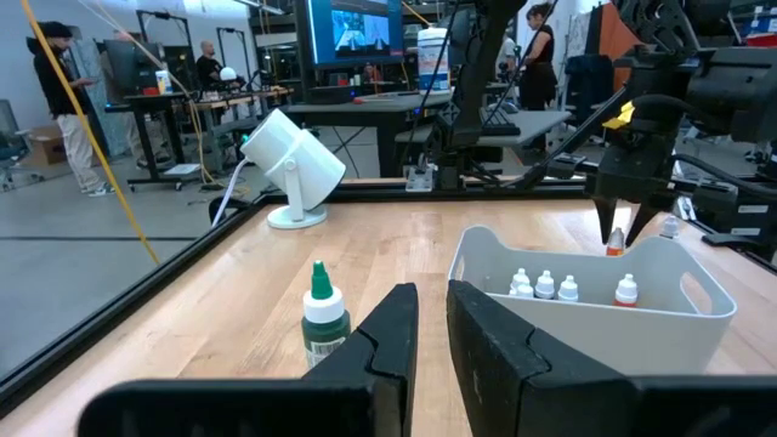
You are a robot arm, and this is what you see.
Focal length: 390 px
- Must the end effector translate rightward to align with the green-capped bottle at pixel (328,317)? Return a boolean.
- False
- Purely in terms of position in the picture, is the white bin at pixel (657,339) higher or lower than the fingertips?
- In the picture, the white bin at pixel (657,339) appears lower than the fingertips.
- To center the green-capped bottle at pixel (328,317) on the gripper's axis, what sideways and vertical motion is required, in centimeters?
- It's 5.4 cm to the left and 9.6 cm down in the gripper's frame.
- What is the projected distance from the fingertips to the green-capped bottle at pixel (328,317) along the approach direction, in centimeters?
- 13.2 cm from the fingertips.
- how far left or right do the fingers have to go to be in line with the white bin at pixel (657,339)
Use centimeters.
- Something like 17.3 cm to the right.
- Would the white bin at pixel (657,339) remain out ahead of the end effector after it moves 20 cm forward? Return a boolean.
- False
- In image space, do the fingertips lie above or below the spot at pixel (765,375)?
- The fingertips appear above the spot at pixel (765,375) in the picture.
